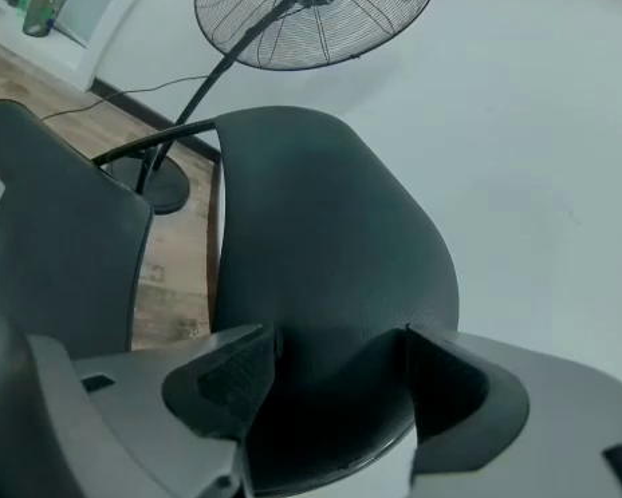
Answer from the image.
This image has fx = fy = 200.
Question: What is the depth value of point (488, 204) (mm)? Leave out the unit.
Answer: 274

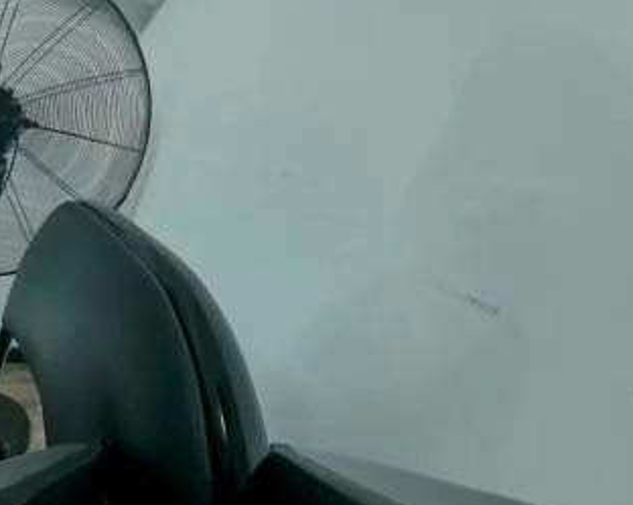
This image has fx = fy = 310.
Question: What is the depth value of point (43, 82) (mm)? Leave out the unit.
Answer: 481

